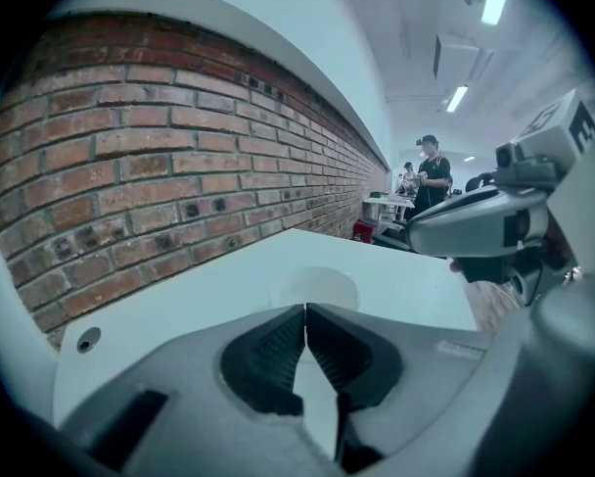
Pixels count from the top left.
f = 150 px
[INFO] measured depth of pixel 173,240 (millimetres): 300
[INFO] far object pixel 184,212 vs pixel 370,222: pixel 370,222
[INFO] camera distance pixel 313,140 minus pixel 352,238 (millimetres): -841
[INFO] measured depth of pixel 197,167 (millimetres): 311
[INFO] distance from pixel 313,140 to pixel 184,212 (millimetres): 681
